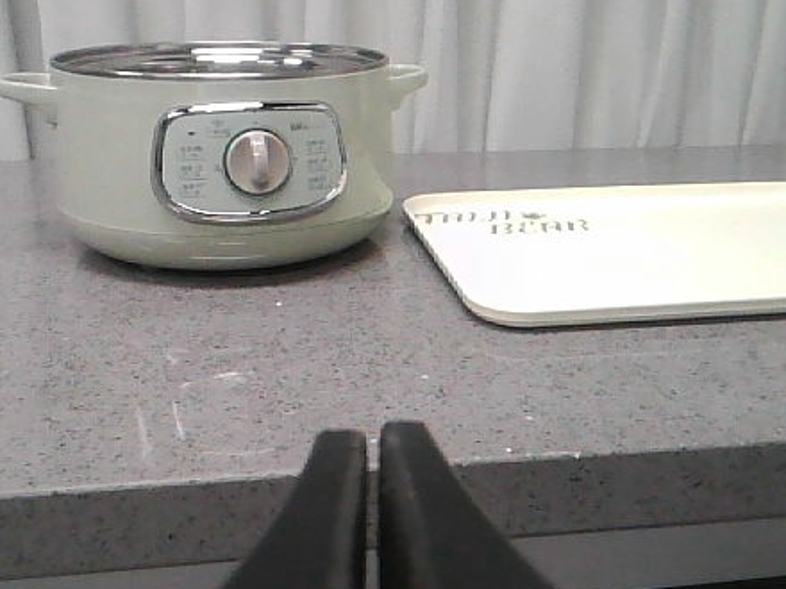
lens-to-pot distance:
533 mm
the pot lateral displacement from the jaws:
Left 85 mm
